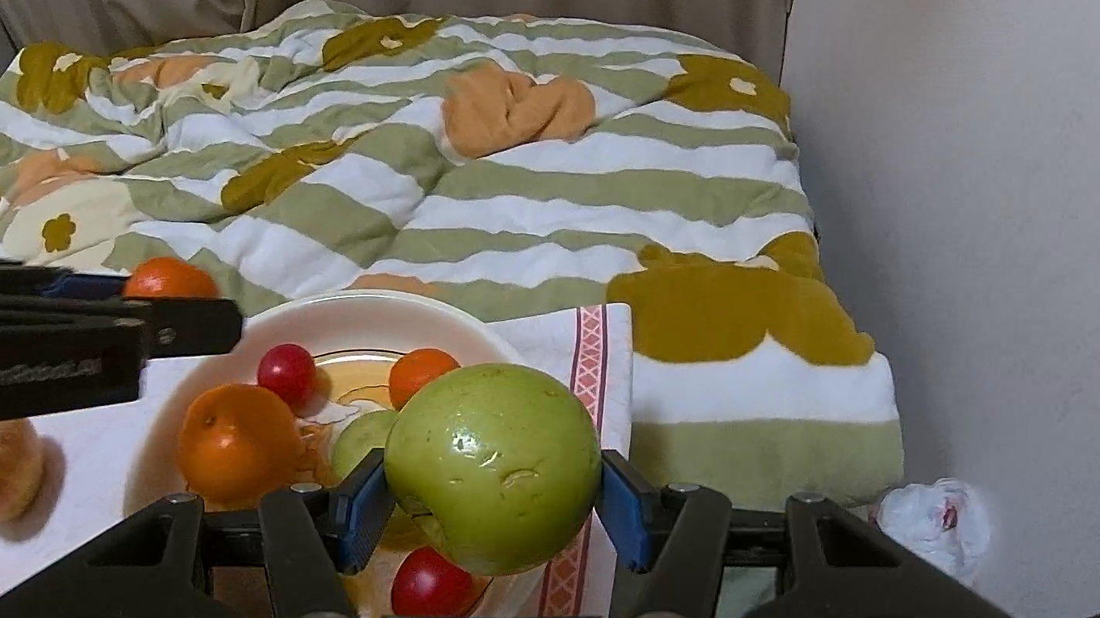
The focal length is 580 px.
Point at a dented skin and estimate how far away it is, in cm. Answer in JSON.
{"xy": [492, 467], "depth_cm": 11.2}
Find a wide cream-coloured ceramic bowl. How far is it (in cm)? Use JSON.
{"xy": [359, 316], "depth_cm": 29.2}
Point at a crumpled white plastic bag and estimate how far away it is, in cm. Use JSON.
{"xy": [933, 525], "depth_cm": 43.7}
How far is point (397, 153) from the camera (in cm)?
69.6
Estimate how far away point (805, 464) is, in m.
0.356
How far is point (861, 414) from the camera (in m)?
0.352
